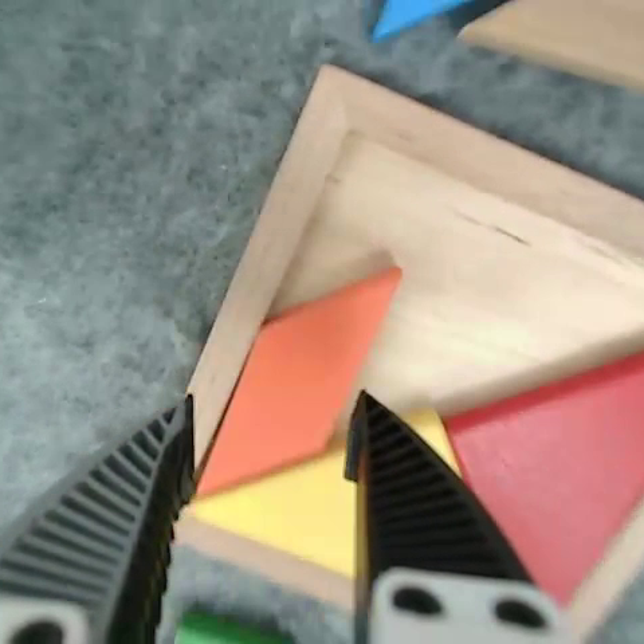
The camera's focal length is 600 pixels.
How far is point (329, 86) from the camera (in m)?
0.124
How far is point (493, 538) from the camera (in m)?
0.085
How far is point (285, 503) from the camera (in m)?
0.155
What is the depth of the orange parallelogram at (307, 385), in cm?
14.4
